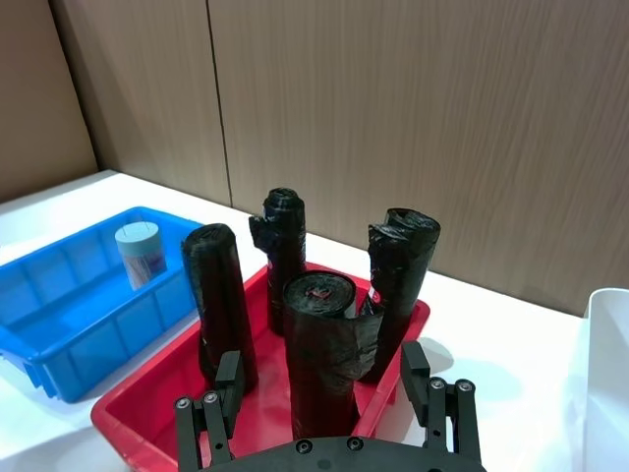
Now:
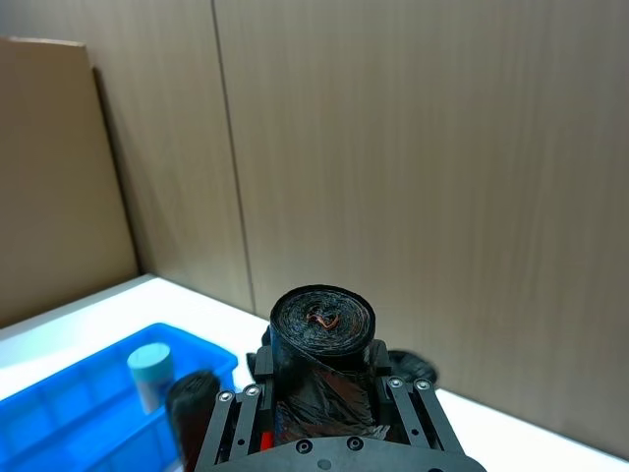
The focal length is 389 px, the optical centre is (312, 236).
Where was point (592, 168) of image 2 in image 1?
[591, 42]
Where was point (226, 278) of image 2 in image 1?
[200, 170]
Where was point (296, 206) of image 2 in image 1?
[281, 87]
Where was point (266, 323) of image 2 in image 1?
[244, 214]
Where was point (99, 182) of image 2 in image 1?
[46, 60]
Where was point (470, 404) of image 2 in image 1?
[442, 278]
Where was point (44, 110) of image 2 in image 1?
out of view
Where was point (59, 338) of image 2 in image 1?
[22, 228]
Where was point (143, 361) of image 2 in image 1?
[132, 236]
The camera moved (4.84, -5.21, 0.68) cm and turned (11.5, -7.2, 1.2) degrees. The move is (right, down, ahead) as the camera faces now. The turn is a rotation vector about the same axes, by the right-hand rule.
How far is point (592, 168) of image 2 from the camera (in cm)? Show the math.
Match in image 1: (591, 42)
Lens distortion: small
Corrected for the turn = (591, 42) rotated by (-11.5, 7.2, -1.2) degrees = (642, 111)
Shift in y = 111 - 168 = -57 px
Pixels from centre = 111 - 236 = -125 px
Depth = (focal length * move down - pixels from centre * move ahead) / shift = (389 * (-5.21) - (-125) * 0.68) / (-57) = (-2026.69 - (-85)) / (-57) = -1941.69 / (-57) = 34.1 cm
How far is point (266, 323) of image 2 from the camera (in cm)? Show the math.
Match in image 1: (244, 214)
Lens distortion: small
Corrected for the turn = (244, 214) rotated by (-11.5, 7.2, -1.2) degrees = (294, 293)
Shift in y = 293 - 323 = -30 px
Pixels from centre = 293 - 236 = 57 px
Depth = (focal length * move down - pixels from centre * move ahead) / shift = (389 * (-5.21) - 57 * 0.68) / (-30) = (-2026.69 - 38.76) / (-30) = -2065.45 / (-30) = 68.8 cm
